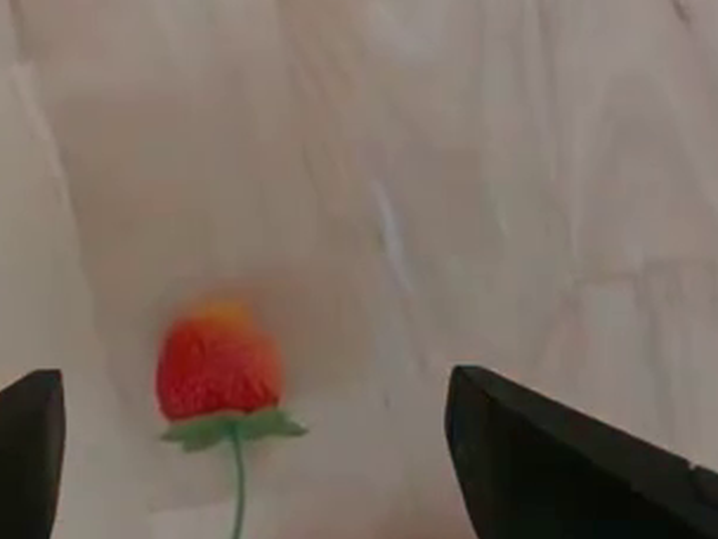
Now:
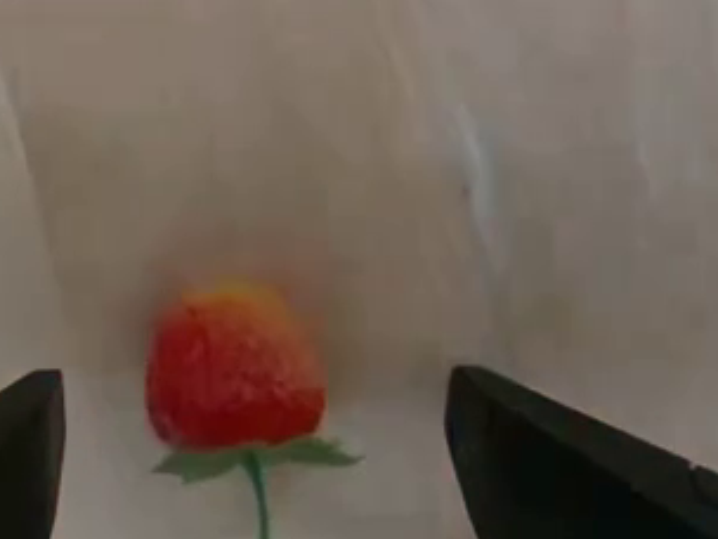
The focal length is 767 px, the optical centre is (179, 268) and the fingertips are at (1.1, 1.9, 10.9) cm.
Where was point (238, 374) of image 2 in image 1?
[222, 369]
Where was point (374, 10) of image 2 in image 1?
[314, 114]
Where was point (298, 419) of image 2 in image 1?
[263, 394]
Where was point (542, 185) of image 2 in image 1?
[431, 235]
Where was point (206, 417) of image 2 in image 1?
[199, 400]
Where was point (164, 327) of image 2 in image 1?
[170, 336]
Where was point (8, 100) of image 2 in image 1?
[62, 172]
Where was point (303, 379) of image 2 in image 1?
[266, 367]
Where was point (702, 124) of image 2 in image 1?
[537, 194]
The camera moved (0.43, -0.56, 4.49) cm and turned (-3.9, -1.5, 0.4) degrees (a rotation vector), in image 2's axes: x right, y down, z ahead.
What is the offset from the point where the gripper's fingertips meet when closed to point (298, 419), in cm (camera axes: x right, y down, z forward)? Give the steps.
Match in image 1: (263, 394)
Lens distortion: small
Without the rotation = (263, 394) rotated by (3.9, 1.5, -0.4) degrees = (283, 341)
Parallax in y = 341 - 419 = -78 px
Pixels from centre = 341 - 268 = 73 px
Depth = (focal length · move down - pixels from centre · move ahead) / parallax = (767 · (-0.56) - 73 · 4.49) / (-78) = (-429.52 - 327.77) / (-78) = -757.29 / (-78) = 9.7 cm
Right of the camera = (x - centre x) · depth / focal length = (298 - 179) · 9.7 / 767 = 1.5 cm
Down from the camera = (y - centre y) · depth / focal length = (419 - 268) · 9.7 / 767 = 1.9 cm
From the fingertips = (right, down, depth) - fingertips = (1.5, 1.9, 9.7) - (1.1, 1.9, 10.9) = (0.4, 0.0, -1.2) cm
Between the fingers? yes
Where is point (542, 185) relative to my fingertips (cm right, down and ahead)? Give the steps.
Match in image 1: (431, 235)
Lens distortion: small
Without the rotation = (431, 235) rotated by (3.9, 1.5, -0.4) degrees = (454, 180)
Parallax in x = 454 - 542 = -88 px
Pixels from centre = 454 - 179 = 275 px
Depth = (focal length · move right - pixels from centre · move ahead) / parallax = (767 · 0.43 - 275 · 4.49) / (-88) = (329.81 - 1234.75) / (-88) = -904.94 / (-88) = 10.3 cm
Right of the camera = (x - centre x) · depth / focal length = (542 - 179) · 10.3 / 767 = 4.9 cm
Down from the camera = (y - centre y) · depth / focal length = (185 - 268) · 10.3 / 767 = -1.1 cm
From the fingertips = (right, down, depth) - fingertips = (4.9, -1.1, 10.3) - (1.1, 1.9, 10.9) = (3.8, -3.0, -0.6) cm
Between the fingers? no
